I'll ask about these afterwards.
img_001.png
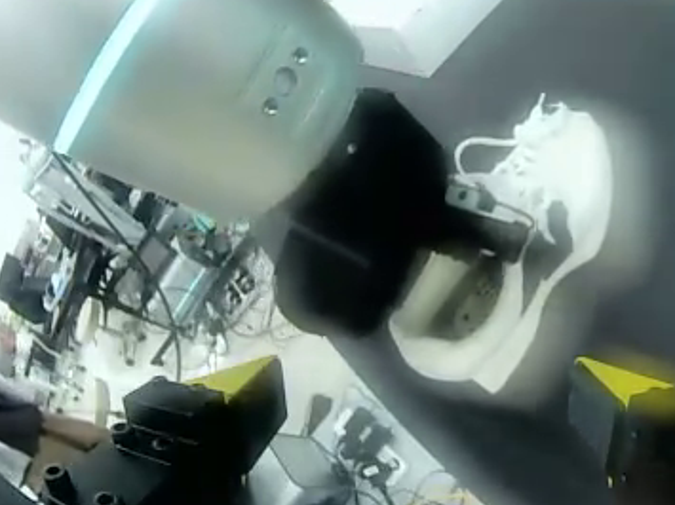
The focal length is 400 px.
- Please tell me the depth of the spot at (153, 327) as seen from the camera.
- 2.559 meters
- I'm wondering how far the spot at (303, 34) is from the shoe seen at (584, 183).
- 0.287 meters
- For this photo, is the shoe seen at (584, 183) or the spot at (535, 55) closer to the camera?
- the shoe seen at (584, 183)
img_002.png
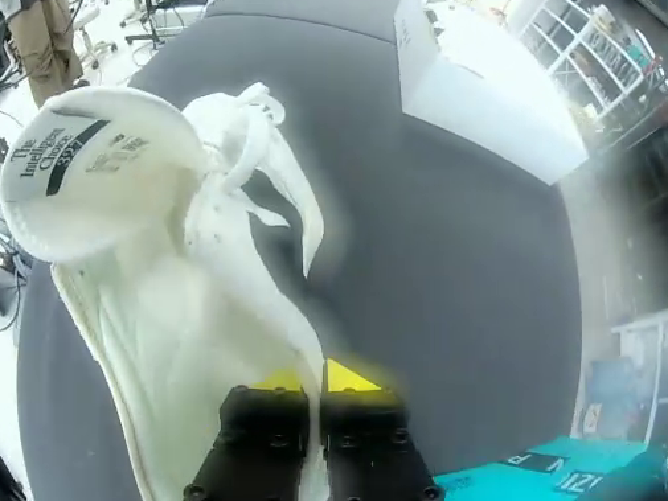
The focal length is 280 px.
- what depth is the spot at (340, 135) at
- 0.278 meters
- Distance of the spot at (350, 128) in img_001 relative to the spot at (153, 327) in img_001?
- 2.801 meters
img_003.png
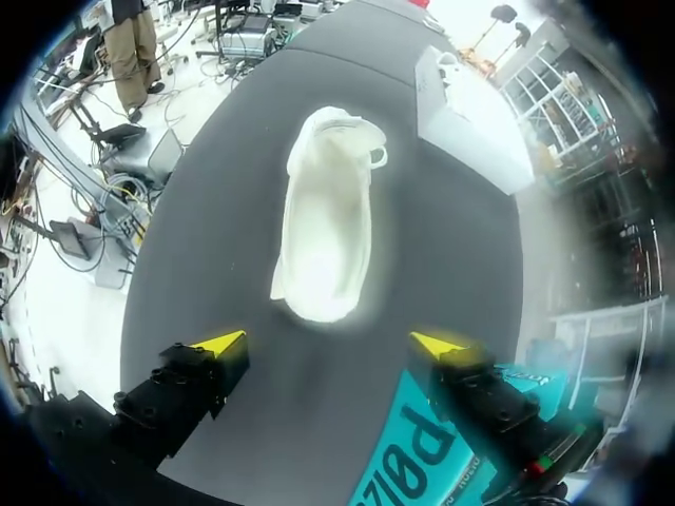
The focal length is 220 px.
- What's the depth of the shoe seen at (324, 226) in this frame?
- 0.185 meters
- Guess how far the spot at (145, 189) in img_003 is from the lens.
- 0.758 meters
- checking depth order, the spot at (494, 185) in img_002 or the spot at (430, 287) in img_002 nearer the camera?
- the spot at (430, 287) in img_002
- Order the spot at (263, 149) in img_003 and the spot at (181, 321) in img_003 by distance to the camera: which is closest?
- the spot at (181, 321) in img_003
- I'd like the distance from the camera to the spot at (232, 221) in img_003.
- 0.261 meters
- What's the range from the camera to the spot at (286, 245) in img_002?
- 0.227 meters
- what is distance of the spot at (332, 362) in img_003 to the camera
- 0.252 meters
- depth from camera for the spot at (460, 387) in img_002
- 0.221 meters
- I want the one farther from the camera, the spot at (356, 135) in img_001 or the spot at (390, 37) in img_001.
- the spot at (390, 37) in img_001
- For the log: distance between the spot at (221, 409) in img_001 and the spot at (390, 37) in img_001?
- 0.582 meters
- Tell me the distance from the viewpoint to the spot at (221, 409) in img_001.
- 0.083 meters
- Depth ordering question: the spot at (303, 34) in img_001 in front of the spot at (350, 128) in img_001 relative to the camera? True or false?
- true
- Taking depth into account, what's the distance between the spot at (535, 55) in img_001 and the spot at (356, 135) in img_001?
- 0.446 meters
